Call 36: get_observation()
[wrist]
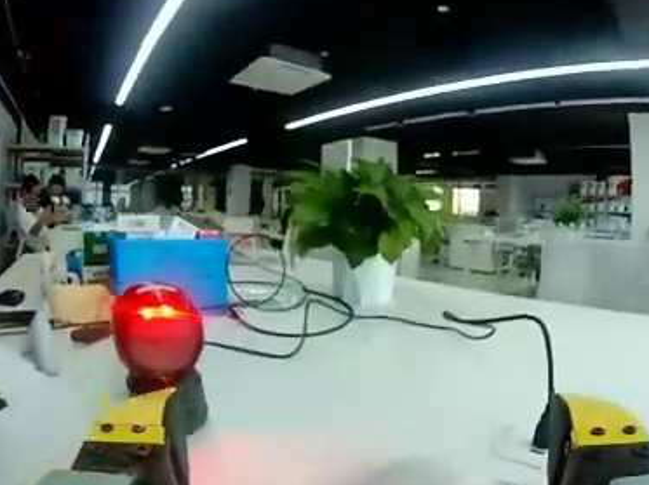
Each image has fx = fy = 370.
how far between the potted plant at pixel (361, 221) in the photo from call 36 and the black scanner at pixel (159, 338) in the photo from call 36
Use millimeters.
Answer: 497
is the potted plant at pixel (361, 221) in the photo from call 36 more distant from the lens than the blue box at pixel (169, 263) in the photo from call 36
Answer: yep
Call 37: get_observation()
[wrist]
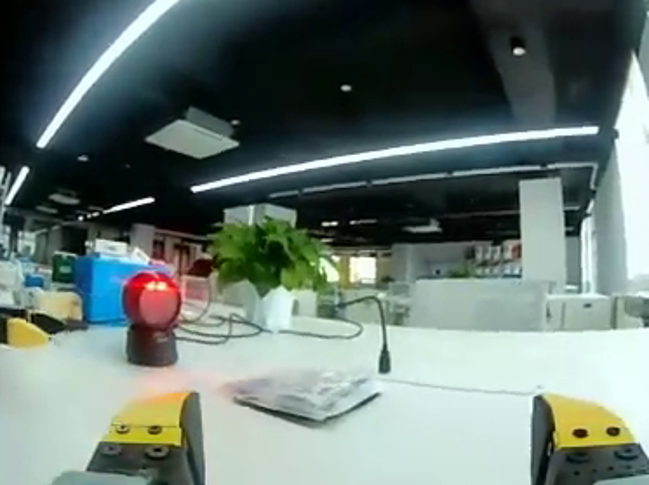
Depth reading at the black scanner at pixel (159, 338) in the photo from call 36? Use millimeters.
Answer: 293
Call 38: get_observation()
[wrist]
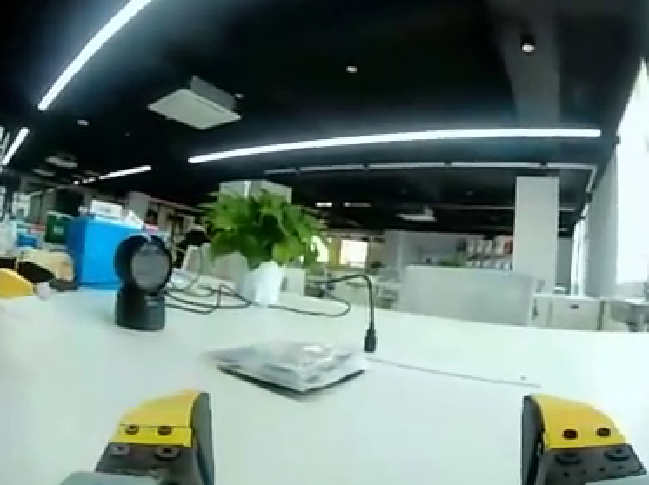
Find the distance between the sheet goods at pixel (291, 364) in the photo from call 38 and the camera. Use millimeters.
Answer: 397
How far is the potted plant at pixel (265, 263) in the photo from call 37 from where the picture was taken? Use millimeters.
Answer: 977
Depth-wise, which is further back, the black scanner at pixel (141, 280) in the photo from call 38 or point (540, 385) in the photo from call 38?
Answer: black scanner at pixel (141, 280) in the photo from call 38
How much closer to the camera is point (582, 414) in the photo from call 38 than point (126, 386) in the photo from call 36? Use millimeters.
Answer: 301
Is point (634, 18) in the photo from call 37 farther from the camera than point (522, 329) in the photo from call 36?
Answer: yep
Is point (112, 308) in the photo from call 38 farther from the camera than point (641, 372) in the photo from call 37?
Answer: yep
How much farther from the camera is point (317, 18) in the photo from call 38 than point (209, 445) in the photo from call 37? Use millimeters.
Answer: 2323
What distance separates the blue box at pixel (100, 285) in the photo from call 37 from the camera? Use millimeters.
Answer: 709
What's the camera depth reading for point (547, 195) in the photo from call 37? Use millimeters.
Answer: 4715
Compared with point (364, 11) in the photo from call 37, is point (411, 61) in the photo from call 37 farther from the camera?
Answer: yep
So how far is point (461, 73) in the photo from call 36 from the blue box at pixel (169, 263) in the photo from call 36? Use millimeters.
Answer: 4061
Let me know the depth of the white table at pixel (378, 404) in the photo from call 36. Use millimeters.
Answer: 376
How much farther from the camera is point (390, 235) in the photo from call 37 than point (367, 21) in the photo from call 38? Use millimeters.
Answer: 2889
